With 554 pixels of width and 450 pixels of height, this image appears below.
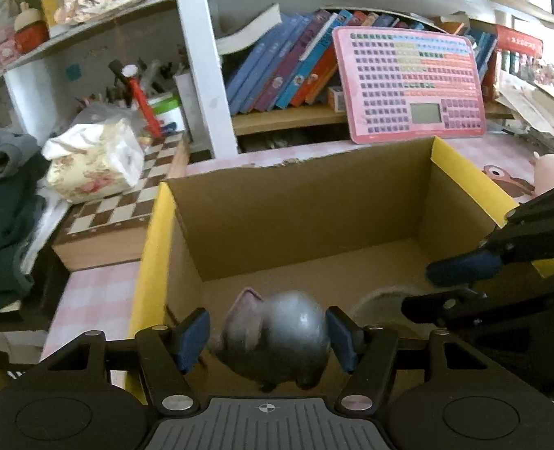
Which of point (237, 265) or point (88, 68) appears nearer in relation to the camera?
point (237, 265)

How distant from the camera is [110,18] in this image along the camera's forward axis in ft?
1.206

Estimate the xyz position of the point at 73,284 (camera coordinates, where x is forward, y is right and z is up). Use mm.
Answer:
(309, -248, -70)

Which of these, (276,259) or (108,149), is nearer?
(276,259)

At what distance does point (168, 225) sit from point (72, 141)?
258mm

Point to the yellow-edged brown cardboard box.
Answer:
[308, 207]

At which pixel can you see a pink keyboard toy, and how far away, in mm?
(414,84), 474 mm

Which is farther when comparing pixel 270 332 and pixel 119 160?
pixel 119 160

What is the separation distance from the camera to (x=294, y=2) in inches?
22.37

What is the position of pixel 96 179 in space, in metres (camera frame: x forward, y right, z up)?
(0.322, -0.218, 0.058)

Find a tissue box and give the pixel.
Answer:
(97, 159)

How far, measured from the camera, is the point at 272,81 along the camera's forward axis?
52.2 cm

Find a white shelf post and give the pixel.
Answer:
(202, 55)

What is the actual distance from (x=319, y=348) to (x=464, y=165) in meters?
0.185

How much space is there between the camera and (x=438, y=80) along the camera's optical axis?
1.554ft

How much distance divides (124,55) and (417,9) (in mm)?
729

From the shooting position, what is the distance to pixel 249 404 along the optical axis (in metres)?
0.058

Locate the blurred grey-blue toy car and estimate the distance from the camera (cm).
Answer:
[276,342], 11.5 cm

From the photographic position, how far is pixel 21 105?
431 mm

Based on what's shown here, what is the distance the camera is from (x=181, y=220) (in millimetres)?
241

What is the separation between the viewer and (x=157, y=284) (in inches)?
6.08

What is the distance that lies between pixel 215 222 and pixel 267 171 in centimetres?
6.1

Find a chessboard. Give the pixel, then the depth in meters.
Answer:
(119, 211), 0.328 meters
